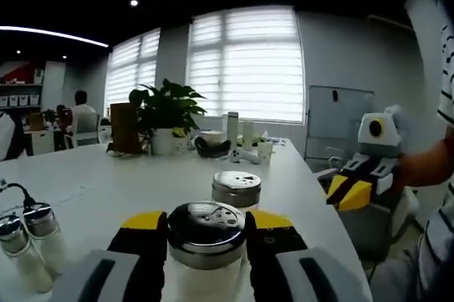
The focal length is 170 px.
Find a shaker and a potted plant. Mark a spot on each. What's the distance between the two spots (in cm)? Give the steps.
Shaker: pixel (205, 229), depth ≈ 9.3 cm
Potted plant: pixel (165, 110), depth ≈ 77.5 cm
Difference in the image plane ≈ 26.4 cm
Depth difference = 77.5 − 9.3 = 68.2 cm
Distance = √(difference in the image plane² + depth difference²) = √(26.4² + 68.2²) = 73.1 cm
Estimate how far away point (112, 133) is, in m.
0.80
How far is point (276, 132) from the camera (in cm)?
207.1
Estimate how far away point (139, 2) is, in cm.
210.2
